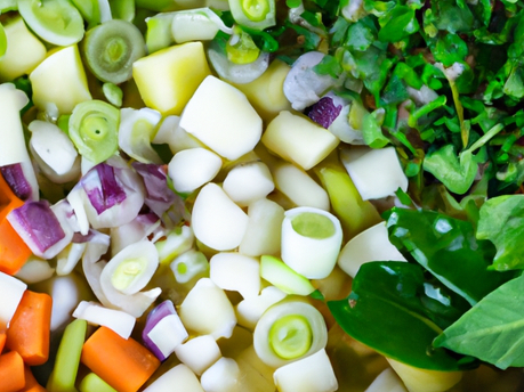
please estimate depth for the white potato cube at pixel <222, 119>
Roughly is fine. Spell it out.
Twelve inches
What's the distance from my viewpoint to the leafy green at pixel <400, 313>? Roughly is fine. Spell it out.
Eleven inches
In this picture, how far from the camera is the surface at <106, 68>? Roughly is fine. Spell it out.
Twelve inches
